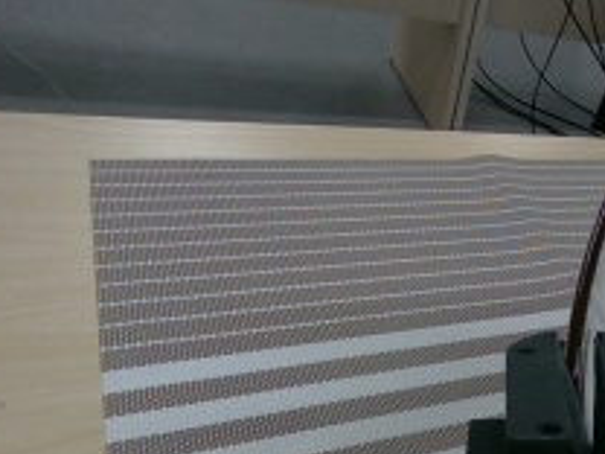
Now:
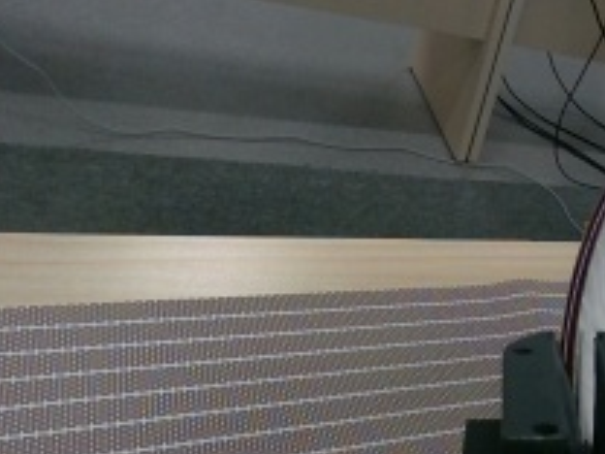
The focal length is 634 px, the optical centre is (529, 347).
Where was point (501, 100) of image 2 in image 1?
[477, 84]
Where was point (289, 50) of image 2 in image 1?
[272, 49]
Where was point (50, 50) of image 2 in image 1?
[48, 57]
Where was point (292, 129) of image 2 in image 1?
[281, 119]
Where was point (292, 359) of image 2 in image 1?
[311, 198]
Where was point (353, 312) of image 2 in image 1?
[355, 172]
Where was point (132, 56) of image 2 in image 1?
[124, 60]
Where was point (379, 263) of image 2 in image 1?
[373, 143]
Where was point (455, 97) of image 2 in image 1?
[433, 81]
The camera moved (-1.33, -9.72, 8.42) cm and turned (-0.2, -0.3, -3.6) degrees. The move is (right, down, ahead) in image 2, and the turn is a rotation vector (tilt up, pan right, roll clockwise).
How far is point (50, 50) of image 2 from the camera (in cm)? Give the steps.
Match in image 1: (48, 57)
Lens distortion: too large to triangulate
Depth by eye ≈ 142.3 cm
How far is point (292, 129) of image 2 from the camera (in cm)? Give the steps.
Match in image 1: (281, 119)
Lens distortion: small
Corrected for the turn = (281, 119) rotated by (0.2, 0.3, 3.6) degrees = (299, 102)
Shift in y = 102 − 129 = -27 px
Pixels from centre = 102 − 347 = -245 px
Depth = (focal length × move down − pixels from centre × move ahead) ÷ shift = (634 × (-9.72) − (-245) × 8.42) ÷ (-27) = (-6162.48 − (-2062.9)) ÷ (-27) = -4099.58 ÷ (-27) = 151.8 cm
